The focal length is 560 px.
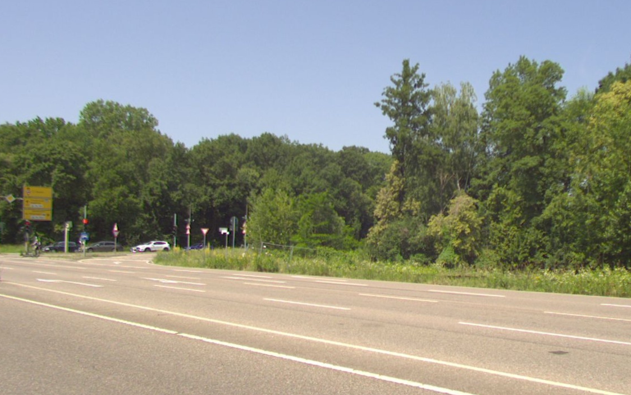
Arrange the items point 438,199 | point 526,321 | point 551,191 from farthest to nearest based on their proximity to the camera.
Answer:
point 438,199 → point 551,191 → point 526,321

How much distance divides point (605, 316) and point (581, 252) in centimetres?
3666

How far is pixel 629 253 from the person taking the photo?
41535mm

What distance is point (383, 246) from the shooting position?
54.4 m

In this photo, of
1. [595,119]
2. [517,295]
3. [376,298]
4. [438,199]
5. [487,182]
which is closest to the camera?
[376,298]

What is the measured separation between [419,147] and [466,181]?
34.4ft

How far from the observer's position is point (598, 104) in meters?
43.2

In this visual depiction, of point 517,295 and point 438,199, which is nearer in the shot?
point 517,295

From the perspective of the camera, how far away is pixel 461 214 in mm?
50757

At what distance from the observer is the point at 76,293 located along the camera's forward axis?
16.2 metres

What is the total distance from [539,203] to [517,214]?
2169 millimetres

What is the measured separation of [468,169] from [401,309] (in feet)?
186

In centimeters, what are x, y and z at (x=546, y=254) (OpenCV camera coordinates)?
(1987, 467, 4610)

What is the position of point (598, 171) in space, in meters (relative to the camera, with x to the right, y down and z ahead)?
(22.31, -2.00, 42.13)

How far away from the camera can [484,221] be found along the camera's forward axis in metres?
54.8

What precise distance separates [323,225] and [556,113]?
86.6 feet

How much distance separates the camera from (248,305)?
43.6 ft

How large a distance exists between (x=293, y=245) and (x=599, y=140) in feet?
105

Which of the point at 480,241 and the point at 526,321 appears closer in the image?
the point at 526,321

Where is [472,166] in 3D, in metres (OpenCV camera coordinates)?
(19.18, -3.77, 66.60)

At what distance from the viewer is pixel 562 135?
1906 inches

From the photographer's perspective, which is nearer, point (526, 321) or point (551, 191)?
point (526, 321)

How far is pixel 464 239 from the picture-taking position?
168ft
